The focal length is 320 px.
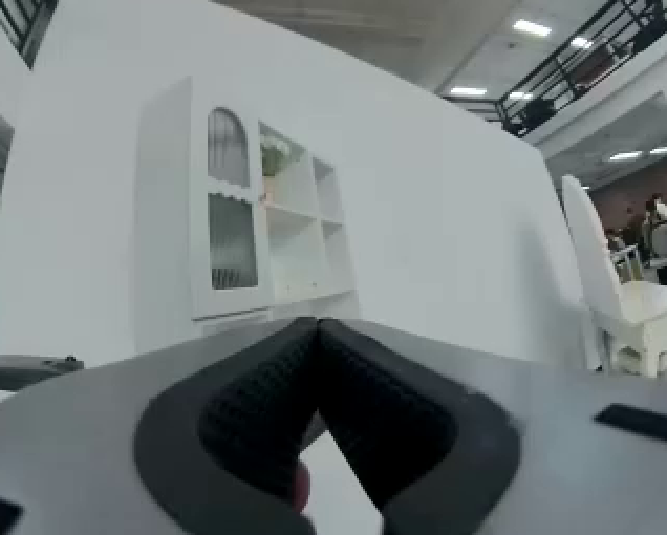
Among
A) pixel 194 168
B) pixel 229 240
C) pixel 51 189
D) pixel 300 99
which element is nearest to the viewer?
pixel 194 168

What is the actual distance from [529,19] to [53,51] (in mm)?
7933

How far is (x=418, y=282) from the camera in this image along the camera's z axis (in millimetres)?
1862

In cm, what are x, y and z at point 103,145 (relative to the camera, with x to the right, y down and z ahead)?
(-132.9, -61.7, 146.5)

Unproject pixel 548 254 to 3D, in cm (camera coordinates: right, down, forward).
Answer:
(171.4, -0.9, 235.2)

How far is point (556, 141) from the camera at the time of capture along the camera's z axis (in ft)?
14.768

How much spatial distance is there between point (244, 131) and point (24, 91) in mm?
1889

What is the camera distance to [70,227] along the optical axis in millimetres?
1399

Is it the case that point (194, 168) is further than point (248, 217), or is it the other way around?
point (248, 217)

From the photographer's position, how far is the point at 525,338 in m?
2.108

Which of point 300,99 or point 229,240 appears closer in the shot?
point 229,240

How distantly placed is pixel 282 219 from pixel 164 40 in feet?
5.389

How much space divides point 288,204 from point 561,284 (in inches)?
89.99

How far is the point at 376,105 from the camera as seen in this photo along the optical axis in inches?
78.71

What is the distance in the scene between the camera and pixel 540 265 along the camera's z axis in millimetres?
2280

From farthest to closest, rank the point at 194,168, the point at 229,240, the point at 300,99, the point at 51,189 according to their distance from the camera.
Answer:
the point at 300,99
the point at 51,189
the point at 229,240
the point at 194,168

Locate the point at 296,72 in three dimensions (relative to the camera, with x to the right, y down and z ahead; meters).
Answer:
(-0.244, -1.306, 1.851)

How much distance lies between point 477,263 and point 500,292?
0.885 feet

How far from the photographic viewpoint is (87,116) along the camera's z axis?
1.441m

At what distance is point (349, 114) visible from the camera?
1.917m

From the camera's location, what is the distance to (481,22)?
15.690 feet

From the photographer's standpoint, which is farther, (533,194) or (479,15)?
(479,15)

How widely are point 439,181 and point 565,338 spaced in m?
1.612
